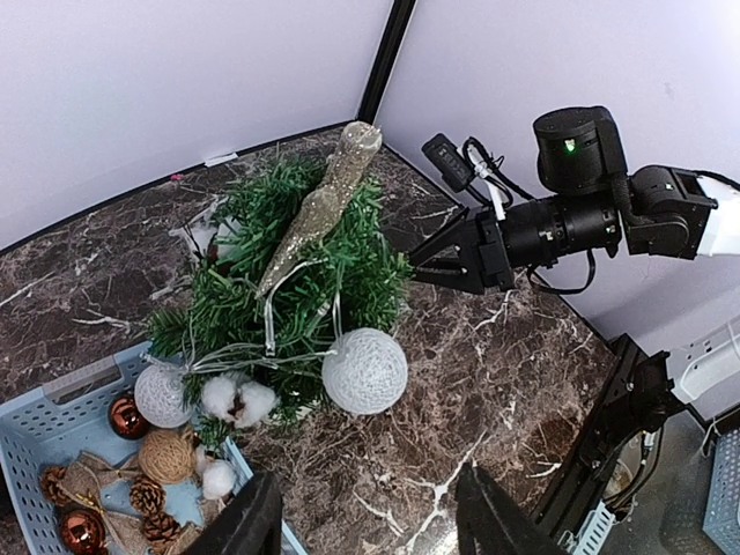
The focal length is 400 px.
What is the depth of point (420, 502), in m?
0.38
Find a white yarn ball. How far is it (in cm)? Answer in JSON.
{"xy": [365, 376], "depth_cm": 20.6}
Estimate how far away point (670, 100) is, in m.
0.43
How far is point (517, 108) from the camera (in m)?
0.63
